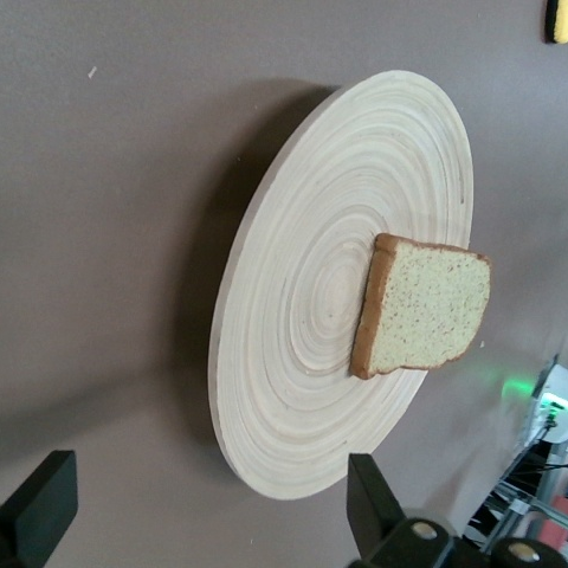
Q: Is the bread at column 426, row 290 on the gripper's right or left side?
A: right
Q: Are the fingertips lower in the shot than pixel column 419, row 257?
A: yes
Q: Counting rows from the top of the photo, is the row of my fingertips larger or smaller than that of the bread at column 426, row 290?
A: larger
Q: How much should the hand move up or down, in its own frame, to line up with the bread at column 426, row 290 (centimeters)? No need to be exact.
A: up by 4
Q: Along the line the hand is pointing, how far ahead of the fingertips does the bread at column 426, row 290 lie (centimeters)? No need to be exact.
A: 21
